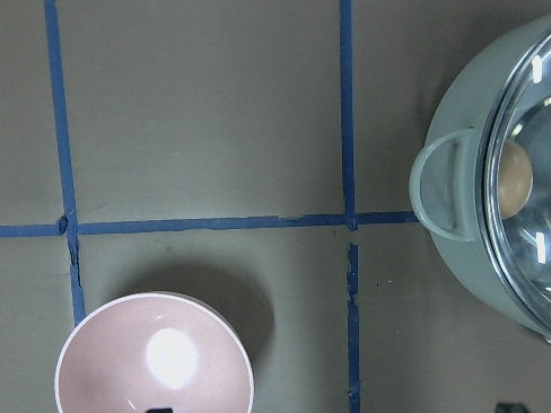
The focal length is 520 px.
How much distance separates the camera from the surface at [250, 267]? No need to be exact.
about 18 inches
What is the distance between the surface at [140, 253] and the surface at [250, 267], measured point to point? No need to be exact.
about 4 inches
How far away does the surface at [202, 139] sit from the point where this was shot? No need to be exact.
about 18 inches
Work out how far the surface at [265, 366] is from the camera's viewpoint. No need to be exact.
about 18 inches
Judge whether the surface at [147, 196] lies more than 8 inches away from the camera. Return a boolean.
true
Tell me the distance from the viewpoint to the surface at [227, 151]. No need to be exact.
about 18 inches
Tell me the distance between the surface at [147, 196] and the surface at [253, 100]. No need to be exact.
about 5 inches
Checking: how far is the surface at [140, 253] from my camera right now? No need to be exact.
about 18 inches
